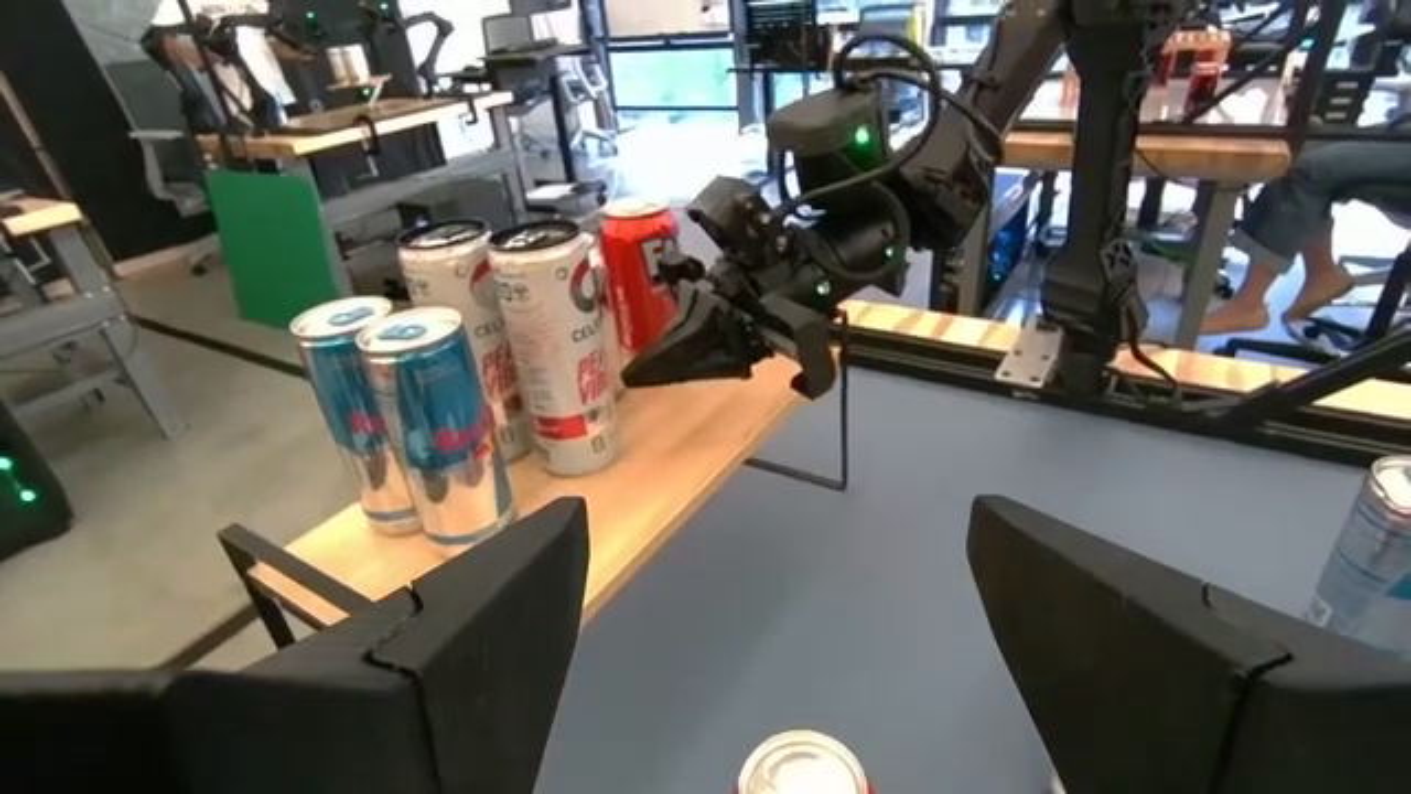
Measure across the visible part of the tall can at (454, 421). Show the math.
Actual size ≈ 4.7 cm
Edges: (395, 443), (488, 410)
Apparent size = √((488 - 395)² + (443 - 410)²) = 99 px
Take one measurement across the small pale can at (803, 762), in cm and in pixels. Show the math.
Actual size ≈ 4.8 cm
Edges: (746, 762), (858, 762)
Apparent size = 858 - 746 = 112 px
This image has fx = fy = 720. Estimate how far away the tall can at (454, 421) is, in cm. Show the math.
Depth = focal length · actual size / apparent size = 720 · 4.7 / 99 = 34.2 cm
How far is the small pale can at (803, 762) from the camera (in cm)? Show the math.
Depth = focal length · actual size / apparent size = 720 · 4.8 / 112 = 30.9 cm
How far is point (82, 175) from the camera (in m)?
2.359
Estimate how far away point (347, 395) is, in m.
0.355
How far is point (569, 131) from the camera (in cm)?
280.8
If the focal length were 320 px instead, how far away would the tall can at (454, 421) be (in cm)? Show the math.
Depth = focal length · actual size / apparent size = 320 · 4.7 / 99 = 15.2 cm
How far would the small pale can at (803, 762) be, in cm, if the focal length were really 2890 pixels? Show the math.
Depth = focal length · actual size / apparent size = 2890 · 4.8 / 112 = 123.9 cm
